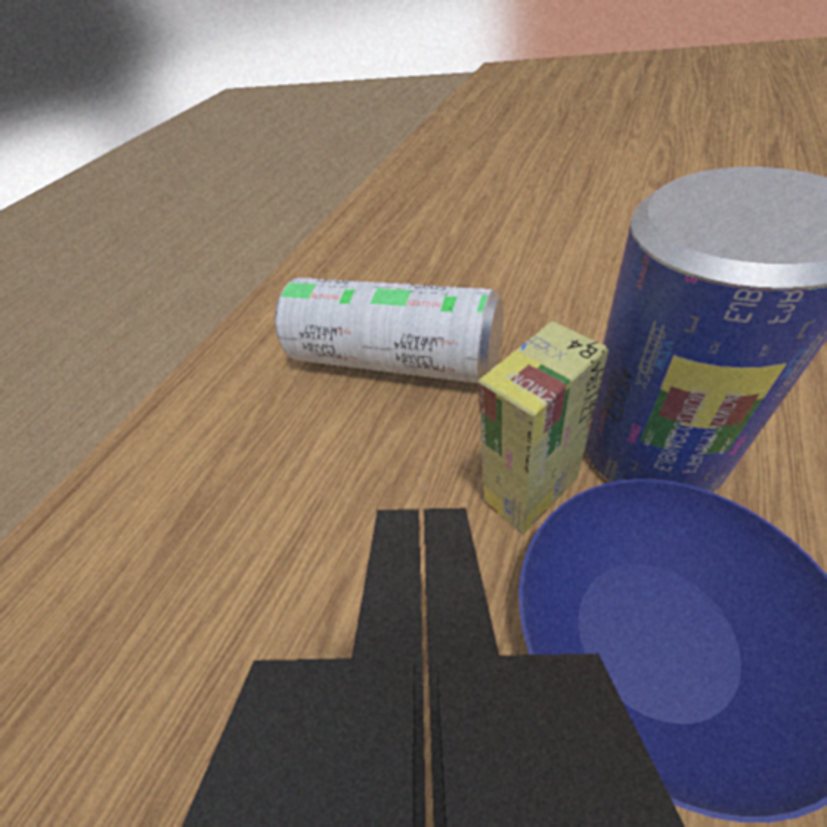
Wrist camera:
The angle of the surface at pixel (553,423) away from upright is 0°.
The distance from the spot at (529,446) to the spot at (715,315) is 6.6 cm.
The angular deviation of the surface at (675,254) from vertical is 45°.
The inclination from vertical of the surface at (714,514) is 27°.
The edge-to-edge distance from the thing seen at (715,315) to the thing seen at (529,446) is 0.9 cm.
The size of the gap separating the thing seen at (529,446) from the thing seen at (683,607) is 1.0 cm.
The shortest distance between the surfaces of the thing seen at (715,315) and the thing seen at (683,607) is 0.6 cm.
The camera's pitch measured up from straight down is 41°.
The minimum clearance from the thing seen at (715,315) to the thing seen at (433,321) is 5.5 cm.
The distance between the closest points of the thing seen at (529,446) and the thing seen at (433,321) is 4.7 cm.
